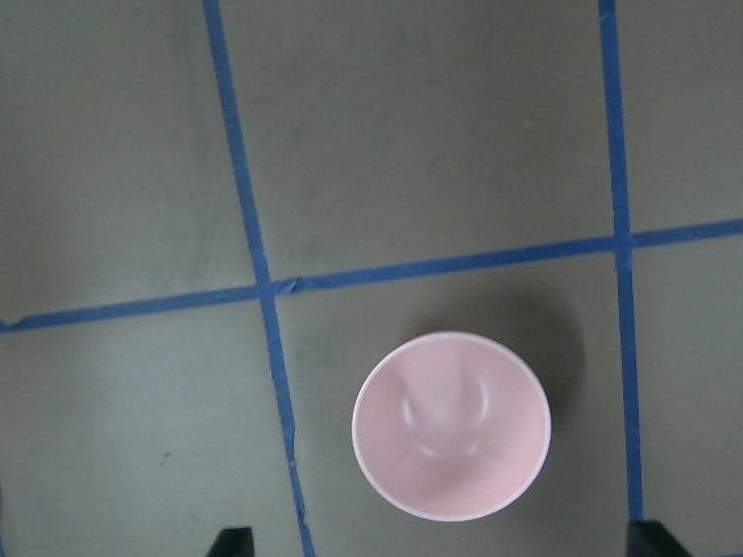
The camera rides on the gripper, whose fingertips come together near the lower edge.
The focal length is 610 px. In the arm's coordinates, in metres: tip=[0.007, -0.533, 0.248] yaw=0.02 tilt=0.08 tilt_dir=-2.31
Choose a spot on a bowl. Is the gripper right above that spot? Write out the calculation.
Bowl: pixel (451, 411)
Going straight down, the gripper lands at: (433, 348)
Offset right in the picture ≈ 0.012 m
Offset up in the picture ≈ -0.046 m
Picture right, in the arm's axes = (cos(yaw), sin(yaw)) = (cos(0.02), sin(0.02)) = (1.000, 0.020)
Picture up, in the arm's axes = (-sin(yaw), cos(yaw)) = (-0.020, 1.000)
Move = offset right · picture right + offset up · picture up = 0.012 · (1.000, 0.020) + (-0.046) · (-0.020, 1.000) = (0.013, -0.046) m
Target = tip + move = (0.007, -0.533) + (0.013, -0.046) = (0.020, -0.579) m
Length of the move = √(0.013² + (-0.046)²) = 0.048 m
Lined up (within 0.02 m)? 0.048 ≥ 0.02, so no
